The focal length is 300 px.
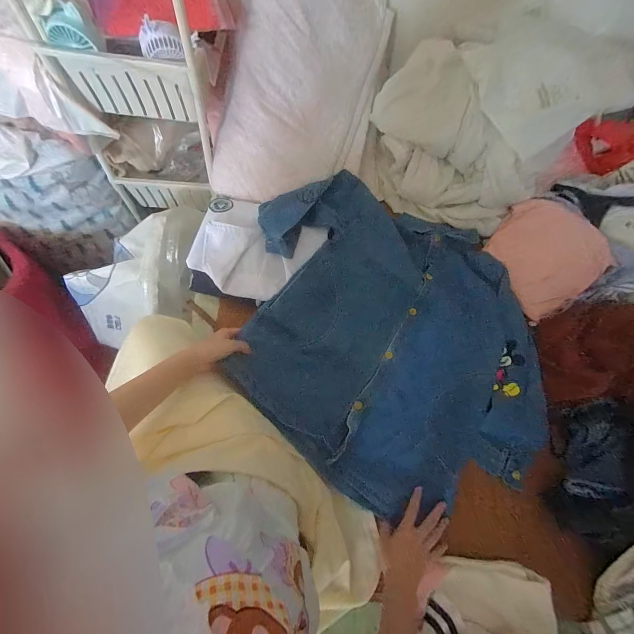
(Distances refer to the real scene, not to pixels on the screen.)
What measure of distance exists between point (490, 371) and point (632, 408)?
0.749 feet

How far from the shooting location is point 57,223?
0.790 meters

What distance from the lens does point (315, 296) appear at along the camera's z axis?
0.657 meters

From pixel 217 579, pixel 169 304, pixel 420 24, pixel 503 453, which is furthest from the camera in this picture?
pixel 420 24

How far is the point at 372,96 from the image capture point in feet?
2.417

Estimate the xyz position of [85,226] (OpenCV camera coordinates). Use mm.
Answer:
(-639, -250, 832)

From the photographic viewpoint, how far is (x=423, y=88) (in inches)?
27.96

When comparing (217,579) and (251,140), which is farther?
(251,140)

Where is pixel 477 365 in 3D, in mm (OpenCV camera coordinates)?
(341, 103, 642)

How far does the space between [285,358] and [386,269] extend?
328 mm

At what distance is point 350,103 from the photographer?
0.724m

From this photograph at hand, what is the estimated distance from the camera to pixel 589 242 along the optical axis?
0.694 metres

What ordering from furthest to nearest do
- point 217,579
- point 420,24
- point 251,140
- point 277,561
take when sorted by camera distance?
point 420,24
point 251,140
point 277,561
point 217,579

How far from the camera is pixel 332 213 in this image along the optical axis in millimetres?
690

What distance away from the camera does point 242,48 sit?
2.042ft

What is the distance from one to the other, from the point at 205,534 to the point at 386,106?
89.4 centimetres

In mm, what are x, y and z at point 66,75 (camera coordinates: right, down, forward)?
(-460, -443, 553)

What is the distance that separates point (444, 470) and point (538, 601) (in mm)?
206

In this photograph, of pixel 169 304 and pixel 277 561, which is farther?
pixel 169 304

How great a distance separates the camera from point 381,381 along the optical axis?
629 mm

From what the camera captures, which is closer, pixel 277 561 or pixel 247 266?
pixel 277 561

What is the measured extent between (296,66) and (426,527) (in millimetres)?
938

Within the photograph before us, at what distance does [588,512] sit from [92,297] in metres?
1.081
